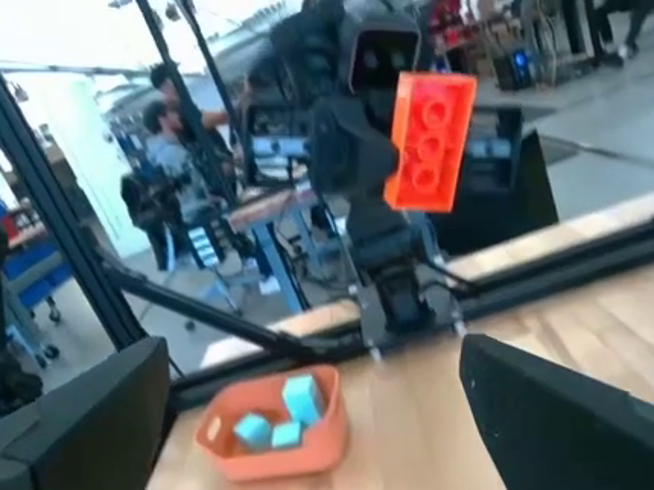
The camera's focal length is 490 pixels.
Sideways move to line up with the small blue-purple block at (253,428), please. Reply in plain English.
For the small blue-purple block at (253,428): 3.6 cm to the left.
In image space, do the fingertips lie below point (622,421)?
No.
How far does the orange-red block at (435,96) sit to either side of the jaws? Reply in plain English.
Just about 6.3 cm to the right.
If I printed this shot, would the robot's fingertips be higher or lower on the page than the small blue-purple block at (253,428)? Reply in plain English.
In the shot, the robot's fingertips appear higher than the small blue-purple block at (253,428).
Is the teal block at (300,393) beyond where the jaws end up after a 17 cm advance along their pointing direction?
Yes.
